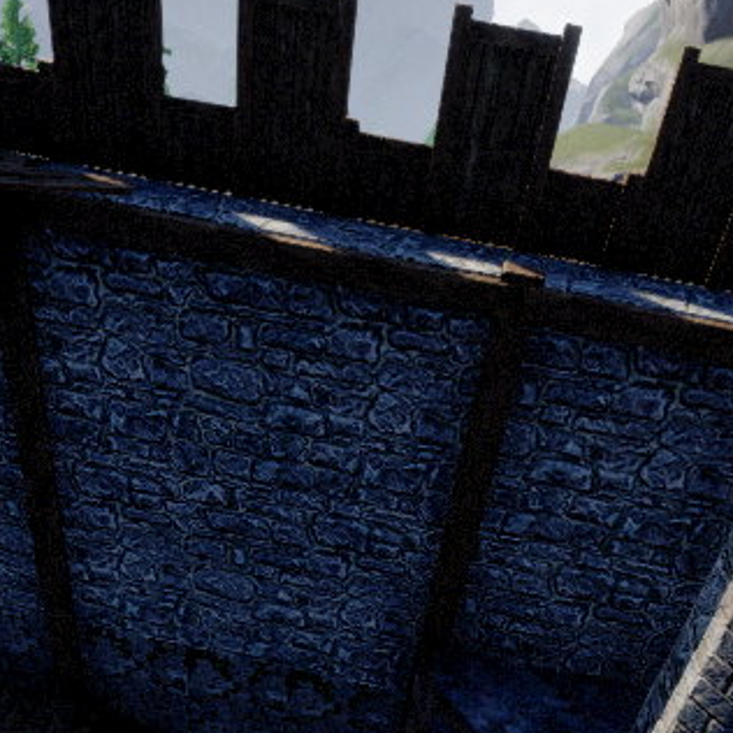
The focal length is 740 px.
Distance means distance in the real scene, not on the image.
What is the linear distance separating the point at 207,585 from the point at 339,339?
405cm

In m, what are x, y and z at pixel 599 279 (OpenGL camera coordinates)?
(2.35, 0.82, -7.57)

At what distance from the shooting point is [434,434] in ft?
26.4

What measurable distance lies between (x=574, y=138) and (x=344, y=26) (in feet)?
229

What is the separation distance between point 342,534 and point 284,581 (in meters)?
1.16

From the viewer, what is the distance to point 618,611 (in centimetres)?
854

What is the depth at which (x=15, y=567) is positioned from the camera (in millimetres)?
10089

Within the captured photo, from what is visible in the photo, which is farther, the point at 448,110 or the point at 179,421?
the point at 179,421

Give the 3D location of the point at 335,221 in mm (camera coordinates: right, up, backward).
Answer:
(-301, 1431, -8095)

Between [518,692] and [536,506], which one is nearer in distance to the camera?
[536,506]

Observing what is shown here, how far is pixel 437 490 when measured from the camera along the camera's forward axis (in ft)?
27.3

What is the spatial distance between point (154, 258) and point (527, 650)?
6.42 m

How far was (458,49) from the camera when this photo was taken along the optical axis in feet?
24.5

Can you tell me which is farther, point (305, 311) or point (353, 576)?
point (353, 576)

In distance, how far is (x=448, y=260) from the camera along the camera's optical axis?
7.43 metres

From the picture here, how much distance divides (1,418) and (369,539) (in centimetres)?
460

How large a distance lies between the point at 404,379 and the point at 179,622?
500 cm

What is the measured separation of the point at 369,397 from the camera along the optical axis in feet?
26.3

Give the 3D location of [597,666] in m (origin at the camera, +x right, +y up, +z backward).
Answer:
(2.99, -3.89, -8.95)

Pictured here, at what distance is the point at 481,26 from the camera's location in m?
7.37

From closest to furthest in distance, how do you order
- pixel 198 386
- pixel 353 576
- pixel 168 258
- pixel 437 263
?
pixel 437 263 → pixel 168 258 → pixel 198 386 → pixel 353 576

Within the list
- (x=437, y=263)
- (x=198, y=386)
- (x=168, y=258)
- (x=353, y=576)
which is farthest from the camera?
(x=353, y=576)

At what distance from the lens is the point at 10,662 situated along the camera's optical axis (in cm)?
1098
